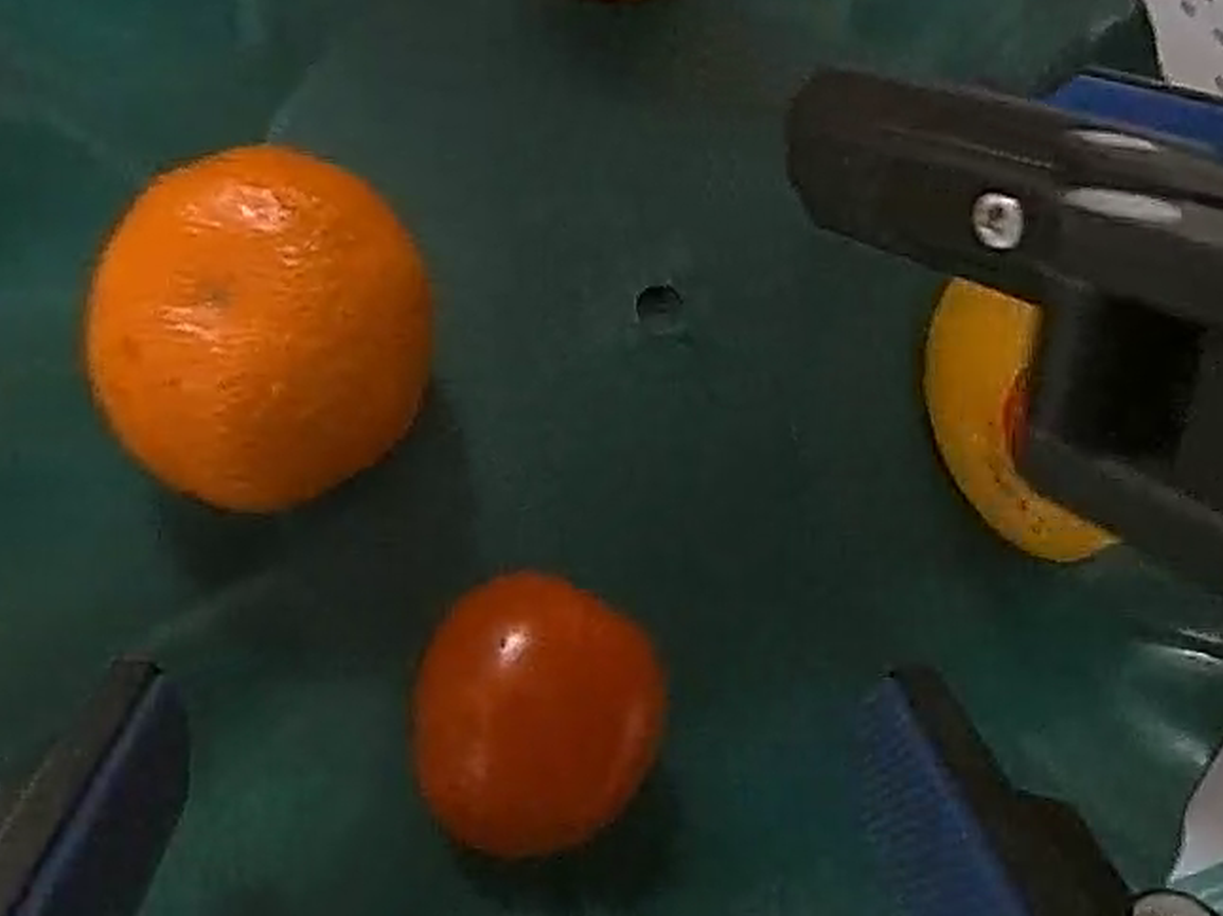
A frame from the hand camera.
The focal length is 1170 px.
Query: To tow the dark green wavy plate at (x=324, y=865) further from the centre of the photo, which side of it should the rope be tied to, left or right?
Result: left
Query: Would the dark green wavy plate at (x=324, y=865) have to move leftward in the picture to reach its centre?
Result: no
